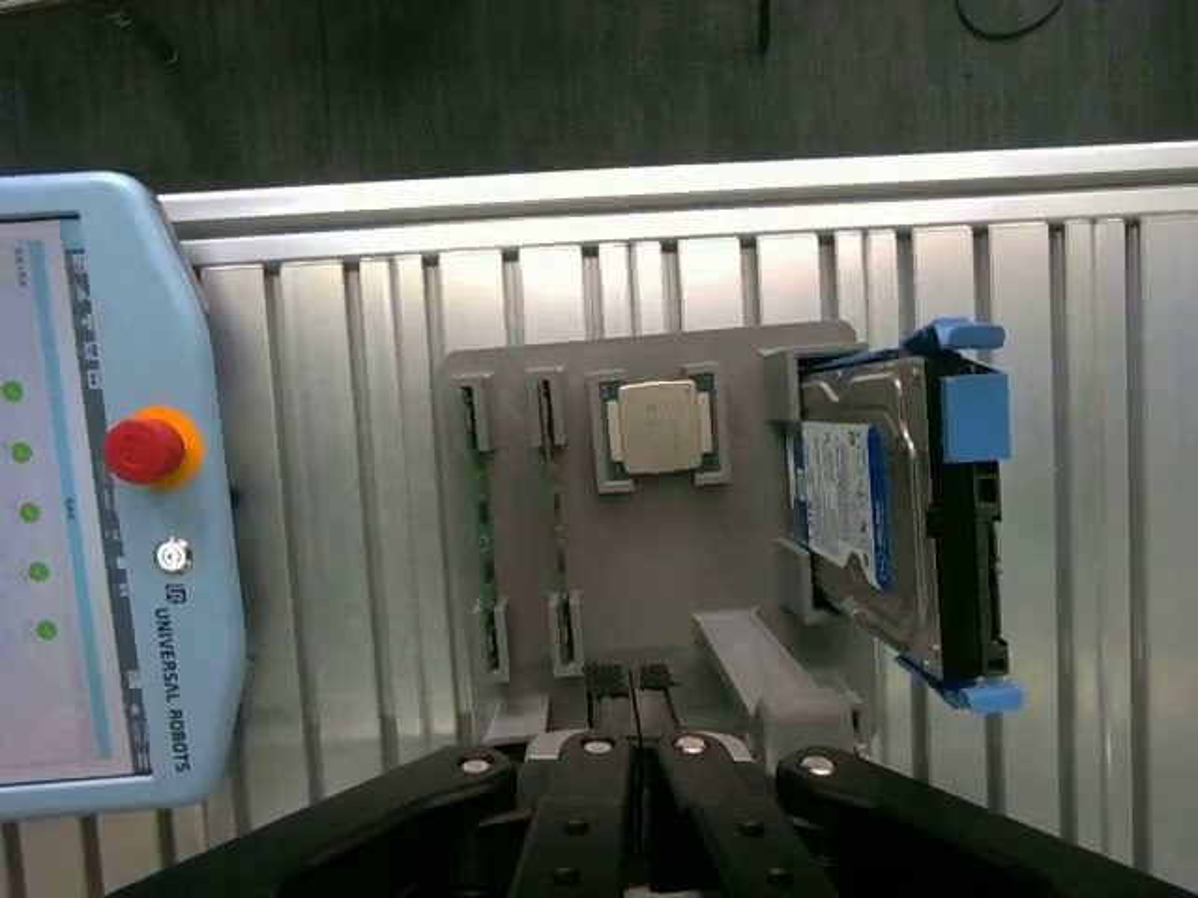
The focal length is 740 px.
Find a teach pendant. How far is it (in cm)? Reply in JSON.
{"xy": [96, 487], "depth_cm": 33.5}
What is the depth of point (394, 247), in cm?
36.8
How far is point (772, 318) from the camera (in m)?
0.373
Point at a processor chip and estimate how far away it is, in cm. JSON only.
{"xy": [661, 425], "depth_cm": 35.4}
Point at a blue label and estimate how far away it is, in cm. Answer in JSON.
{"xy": [871, 524], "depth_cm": 26.6}
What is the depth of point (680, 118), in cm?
122.0
